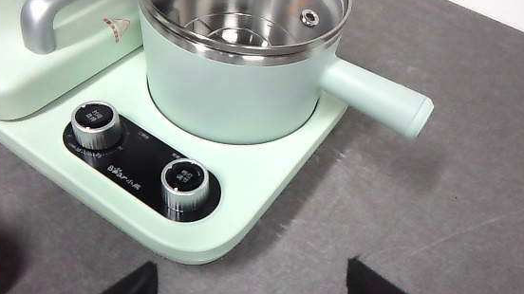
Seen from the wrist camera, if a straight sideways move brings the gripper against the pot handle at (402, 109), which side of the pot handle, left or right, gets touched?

left

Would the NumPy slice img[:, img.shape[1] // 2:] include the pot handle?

yes

